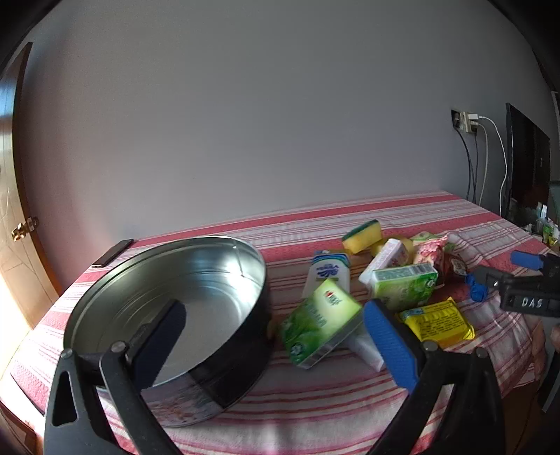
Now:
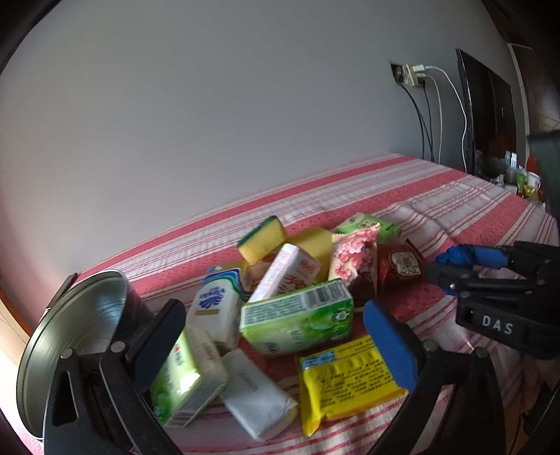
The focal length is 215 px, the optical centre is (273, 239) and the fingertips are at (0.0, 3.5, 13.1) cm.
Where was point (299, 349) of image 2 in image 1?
[397, 308]
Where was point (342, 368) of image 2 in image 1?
[429, 318]
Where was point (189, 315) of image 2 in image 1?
[308, 281]
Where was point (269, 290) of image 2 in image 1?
[381, 266]
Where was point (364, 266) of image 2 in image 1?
[437, 260]
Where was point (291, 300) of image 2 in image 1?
[403, 269]
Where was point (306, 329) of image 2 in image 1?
[411, 289]
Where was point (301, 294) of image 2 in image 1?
[408, 267]
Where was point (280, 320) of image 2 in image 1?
[400, 279]
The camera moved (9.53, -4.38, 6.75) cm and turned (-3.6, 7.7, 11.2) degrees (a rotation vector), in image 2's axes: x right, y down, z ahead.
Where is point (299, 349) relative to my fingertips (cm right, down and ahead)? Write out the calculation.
Match in image 1: (397, 308)
Lens distortion: large, but it has little effect on this depth
Without the rotation = (397, 308) rotated by (3.6, -7.7, -11.2) degrees = (368, 269)
Disparity in y = 269 - 349 = -80 px
Pixels from centre = 269 - 239 = 30 px
Depth = (focal length · move down - pixels from centre · move ahead) / disparity = (215 · (-4.38) - 30 · 6.75) / (-80) = (-941.7 - 202.5) / (-80) = -1144.2 / (-80) = 14.3 cm
Right of the camera ≈ 1.9 cm
Down from the camera ≈ 8.2 cm
Offset = (right, down, depth) - fingertips = (1.9, 8.2, 14.3) - (0.0, 3.5, 13.1) = (1.9, 4.7, 1.2) cm
Between the fingers? no
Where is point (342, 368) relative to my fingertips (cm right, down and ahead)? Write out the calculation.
Match in image 1: (429, 318)
Lens distortion: large, but it has little effect on this depth
Without the rotation = (429, 318) rotated by (3.6, -7.7, -11.2) degrees = (396, 271)
Disparity in y = 271 - 368 = -97 px
Pixels from centre = 271 - 239 = 32 px
Depth = (focal length · move down - pixels from centre · move ahead) / disparity = (215 · (-4.38) - 32 · 6.75) / (-97) = (-941.7 - 216) / (-97) = -1157.7 / (-97) = 11.9 cm
Right of the camera ≈ 4.6 cm
Down from the camera ≈ 8.6 cm
Offset = (right, down, depth) - fingertips = (4.6, 8.6, 11.9) - (0.0, 3.5, 13.1) = (4.6, 5.1, -1.2) cm
Between the fingers? no
